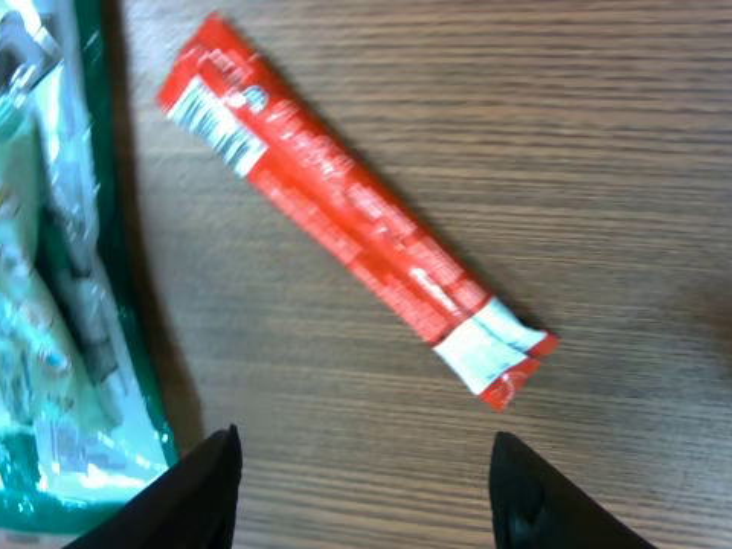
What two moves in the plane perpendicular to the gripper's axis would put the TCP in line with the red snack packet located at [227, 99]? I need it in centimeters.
left 4.2 and up 5.7
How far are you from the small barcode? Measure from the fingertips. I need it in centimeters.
11.5
